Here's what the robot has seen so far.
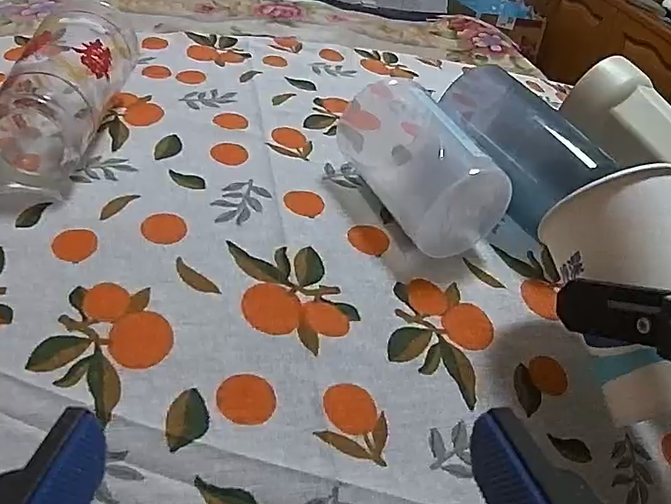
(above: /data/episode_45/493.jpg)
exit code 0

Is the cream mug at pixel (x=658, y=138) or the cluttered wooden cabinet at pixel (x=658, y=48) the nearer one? The cream mug.
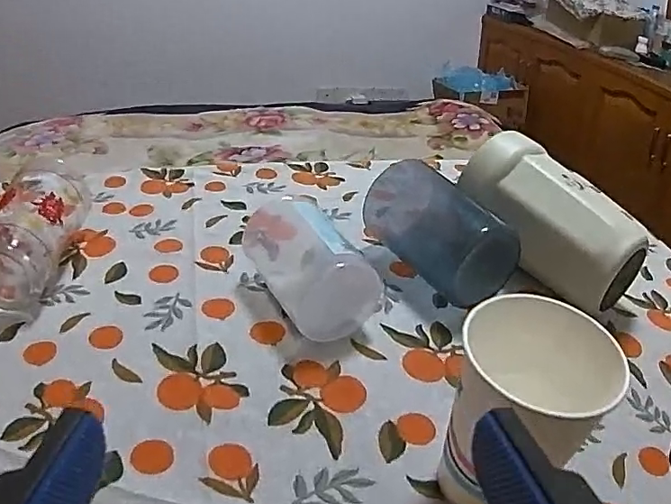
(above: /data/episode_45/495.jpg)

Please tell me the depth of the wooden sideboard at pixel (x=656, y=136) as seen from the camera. 54.0 inches.
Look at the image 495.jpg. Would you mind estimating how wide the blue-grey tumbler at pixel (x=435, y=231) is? 2.2 inches.
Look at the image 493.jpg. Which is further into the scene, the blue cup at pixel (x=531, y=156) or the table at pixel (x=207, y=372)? The blue cup.
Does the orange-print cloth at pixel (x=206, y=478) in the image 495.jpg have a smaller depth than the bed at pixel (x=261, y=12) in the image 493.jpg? Yes.
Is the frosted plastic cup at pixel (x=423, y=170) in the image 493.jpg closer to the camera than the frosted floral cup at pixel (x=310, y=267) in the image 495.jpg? Yes.
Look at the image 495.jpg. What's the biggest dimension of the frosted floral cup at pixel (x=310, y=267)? 3.8 inches.
